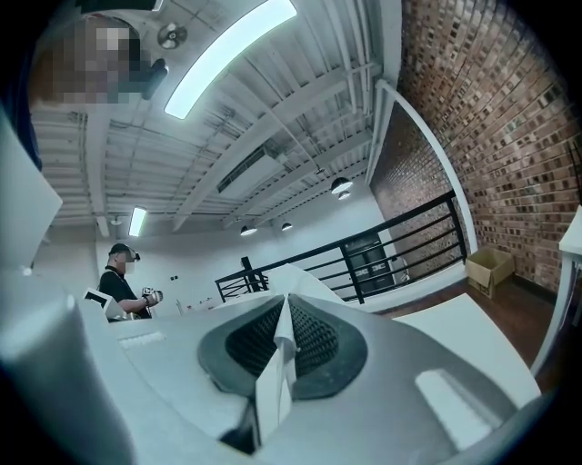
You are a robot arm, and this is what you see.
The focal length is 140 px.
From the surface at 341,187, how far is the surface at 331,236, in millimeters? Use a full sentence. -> The 3D distance between the surface at 341,187 and the surface at 331,236 comes to 2858 mm.
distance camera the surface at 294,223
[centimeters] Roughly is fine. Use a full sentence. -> Along the camera's viewing axis, the surface at 294,223 is 587 cm out.
